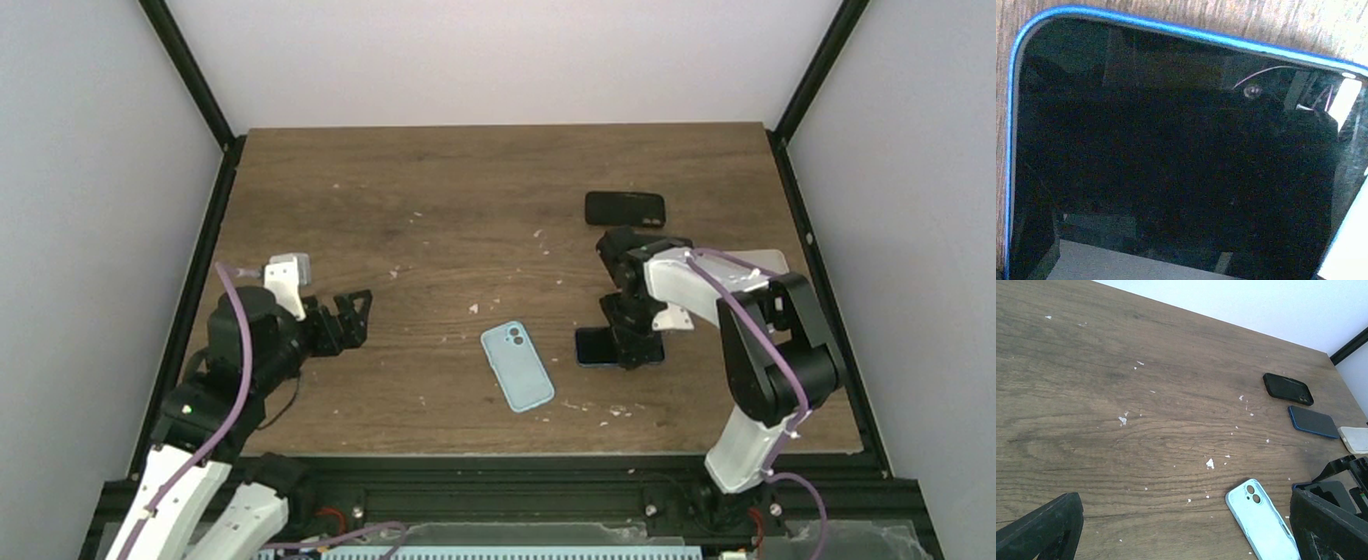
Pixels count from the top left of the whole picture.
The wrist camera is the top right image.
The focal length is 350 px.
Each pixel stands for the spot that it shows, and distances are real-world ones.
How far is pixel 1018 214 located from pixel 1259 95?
5.8 centimetres

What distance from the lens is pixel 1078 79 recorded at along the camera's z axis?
0.07 metres

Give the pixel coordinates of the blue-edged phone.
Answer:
[1189,156]

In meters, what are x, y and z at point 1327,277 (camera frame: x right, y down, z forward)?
(0.039, 0.037, 0.096)

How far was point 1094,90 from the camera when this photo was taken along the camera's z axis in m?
0.07

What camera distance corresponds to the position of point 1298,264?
8.5 centimetres

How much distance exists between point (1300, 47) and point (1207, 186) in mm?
33

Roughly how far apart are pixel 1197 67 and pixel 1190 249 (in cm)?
4.2

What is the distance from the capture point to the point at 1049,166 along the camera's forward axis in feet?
0.23

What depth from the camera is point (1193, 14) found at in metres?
0.07

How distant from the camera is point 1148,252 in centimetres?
8.2

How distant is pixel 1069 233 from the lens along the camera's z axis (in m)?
0.08

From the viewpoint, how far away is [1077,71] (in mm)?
65

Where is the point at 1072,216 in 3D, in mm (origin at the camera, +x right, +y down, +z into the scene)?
(-25, 17, 77)

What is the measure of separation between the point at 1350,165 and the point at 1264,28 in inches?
1.31
